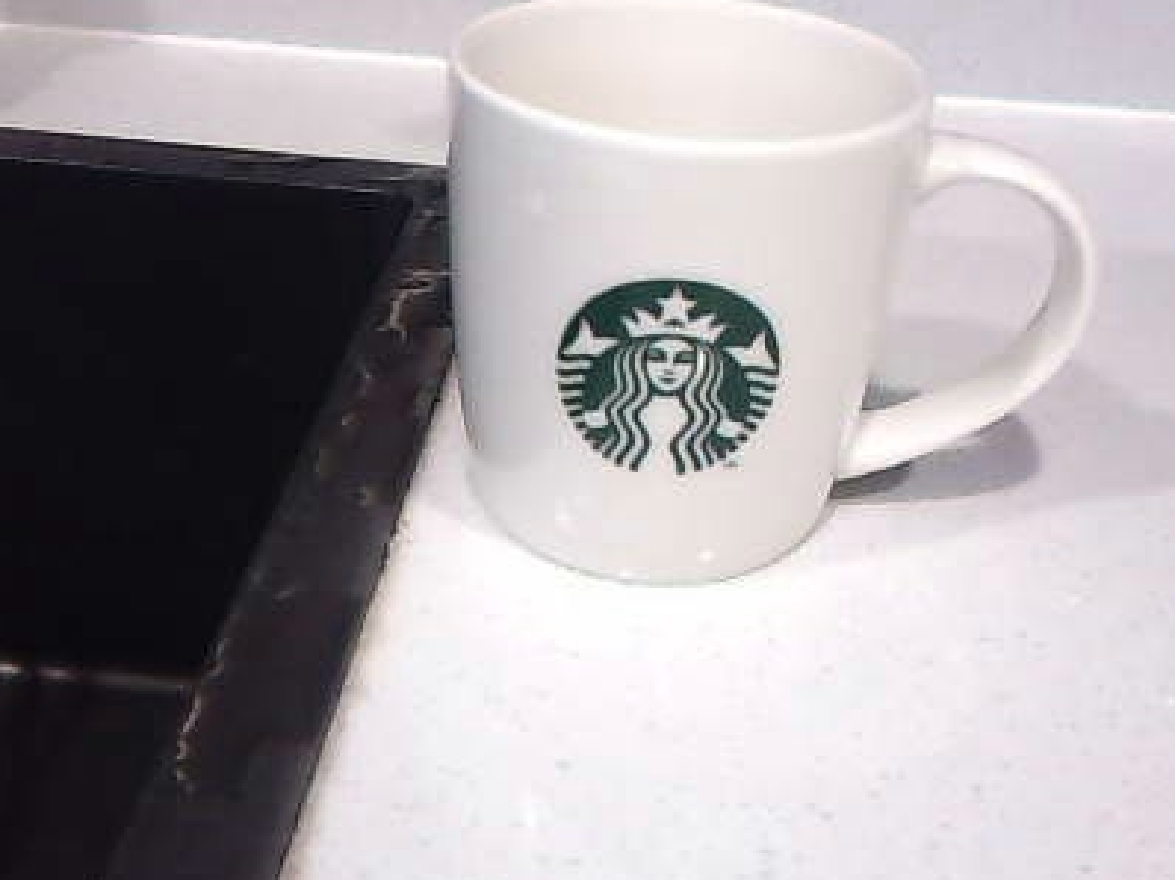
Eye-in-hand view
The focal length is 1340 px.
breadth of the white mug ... 0.120 m.
